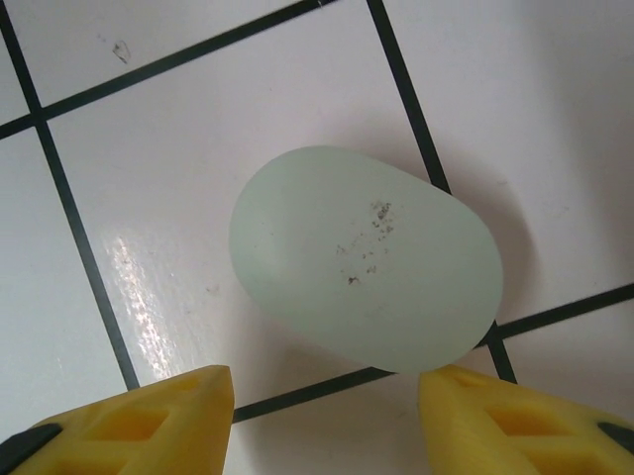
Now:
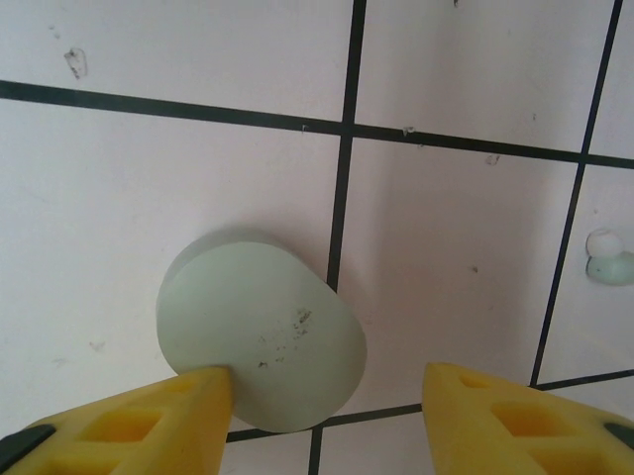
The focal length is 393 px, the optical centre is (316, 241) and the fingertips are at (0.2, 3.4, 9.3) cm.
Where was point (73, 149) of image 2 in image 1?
[140, 119]
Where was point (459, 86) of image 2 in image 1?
out of view
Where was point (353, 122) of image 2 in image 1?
out of view
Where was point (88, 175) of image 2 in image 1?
[156, 135]
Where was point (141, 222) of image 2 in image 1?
[211, 159]
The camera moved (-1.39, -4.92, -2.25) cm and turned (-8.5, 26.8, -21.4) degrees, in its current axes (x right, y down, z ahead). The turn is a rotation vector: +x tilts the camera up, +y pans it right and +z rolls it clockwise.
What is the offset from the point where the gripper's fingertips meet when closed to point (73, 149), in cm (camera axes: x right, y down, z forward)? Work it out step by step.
Same point in image 1: (140, 119)
Lens distortion: small
With the camera's turn undone = (140, 119) rotated by (8.5, -26.8, 21.4) degrees = (-80, -148)
Disparity in y = -148 − 149 = -297 px
Pixels from centre = -148 − 241 = -389 px
Depth = (focal length × move down − pixels from centre × move ahead) / disparity = (393 × (-4.92) − (-389) × (-2.25)) / (-297) = (-1933.56 − 875.25) / (-297) = -2808.81 / (-297) = 9.5 cm
Right of the camera = (x − centre x) × depth / focal length = (73 − 316) × 9.5 / 393 = -5.9 cm
Down from the camera = (y − centre y) × depth / focal length = (149 − 241) × 9.5 / 393 = -2.2 cm
Offset = (right, down, depth) − fingertips = (-5.9, -2.2, 9.5) − (0.2, 3.4, 9.3) = (-6.1, -5.6, 0.2) cm
Would the fingertips close on that exact spot? no
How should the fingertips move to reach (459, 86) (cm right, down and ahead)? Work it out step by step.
Same point in image 1: out of view, so can't triangulate
Depth by eye ≈ 12.5 cm
Right of the camera = (x − centre x) × depth / focal length = (459 − 316) × 12.5 / 393 = 4.5 cm
Down from the camera = (y − centre y) × depth / focal length = (86 − 241) × 12.5 / 393 = -4.9 cm
Offset = (right, down, depth) − fingertips = (4.5, -4.9, 12.5) − (0.2, 3.4, 9.3) = (4.3, -8.3, 3.2) cm
Would the fingertips close on that exact spot? no
